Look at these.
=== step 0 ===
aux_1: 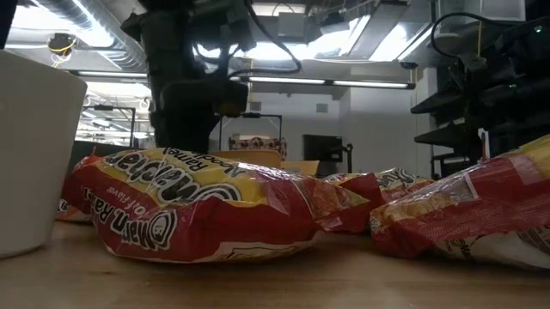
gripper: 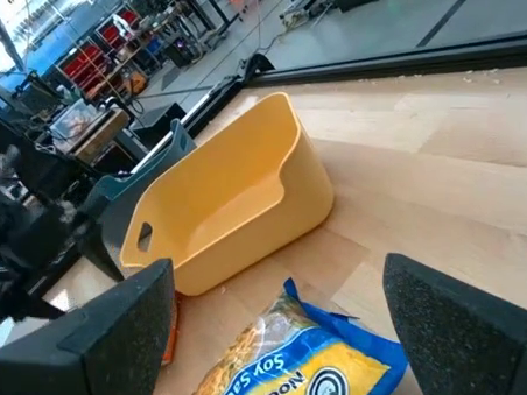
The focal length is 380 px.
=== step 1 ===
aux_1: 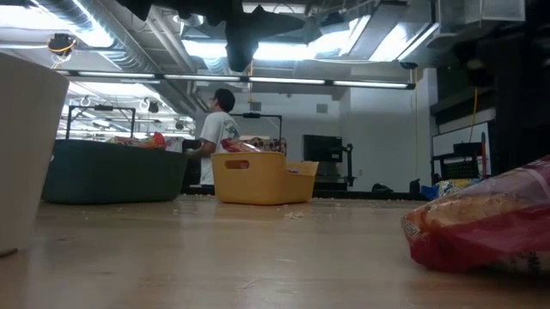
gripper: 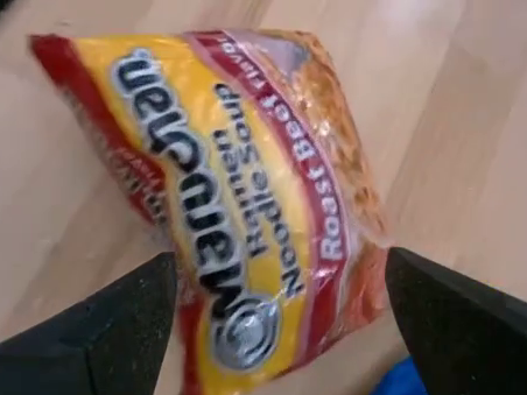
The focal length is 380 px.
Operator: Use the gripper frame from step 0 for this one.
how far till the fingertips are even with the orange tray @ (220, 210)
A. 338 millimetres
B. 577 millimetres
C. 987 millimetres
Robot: A
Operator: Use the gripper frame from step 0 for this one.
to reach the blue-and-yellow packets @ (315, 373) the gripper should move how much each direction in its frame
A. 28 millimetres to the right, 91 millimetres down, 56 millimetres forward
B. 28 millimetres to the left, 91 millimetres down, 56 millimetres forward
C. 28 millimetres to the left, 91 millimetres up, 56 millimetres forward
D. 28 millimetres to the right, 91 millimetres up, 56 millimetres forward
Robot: A
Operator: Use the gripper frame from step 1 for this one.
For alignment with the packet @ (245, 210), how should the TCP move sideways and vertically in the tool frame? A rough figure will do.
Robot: 9 millimetres to the left, 18 millimetres up
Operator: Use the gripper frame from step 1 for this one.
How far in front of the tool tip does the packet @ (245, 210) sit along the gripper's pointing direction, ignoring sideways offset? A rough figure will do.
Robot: 6 millimetres
